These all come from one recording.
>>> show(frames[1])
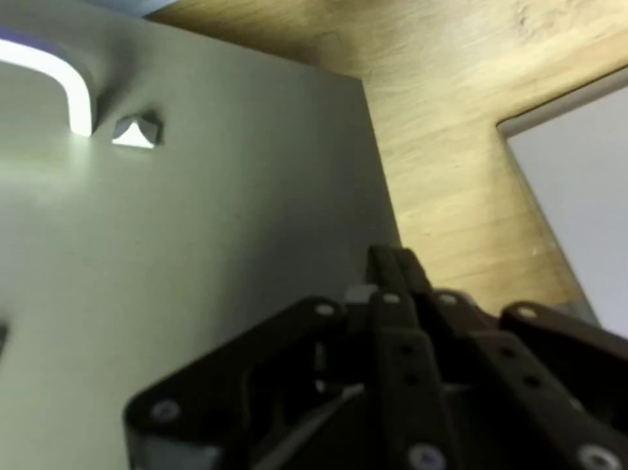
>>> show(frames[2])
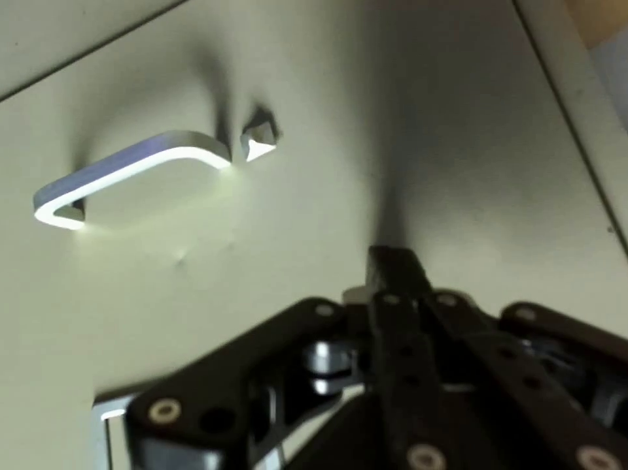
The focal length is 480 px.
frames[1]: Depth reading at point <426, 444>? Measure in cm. 7.1
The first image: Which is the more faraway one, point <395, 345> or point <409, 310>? point <409, 310>
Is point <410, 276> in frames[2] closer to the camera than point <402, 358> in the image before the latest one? No
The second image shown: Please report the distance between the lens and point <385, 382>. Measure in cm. 8.8
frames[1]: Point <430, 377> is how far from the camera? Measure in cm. 9.0
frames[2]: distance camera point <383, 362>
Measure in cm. 9.5
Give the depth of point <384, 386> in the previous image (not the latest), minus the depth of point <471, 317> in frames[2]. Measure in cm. -3.5
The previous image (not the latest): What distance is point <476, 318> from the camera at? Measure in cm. 12.0
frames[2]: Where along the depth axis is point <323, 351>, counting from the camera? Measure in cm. 11.8
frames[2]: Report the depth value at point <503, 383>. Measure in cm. 8.9
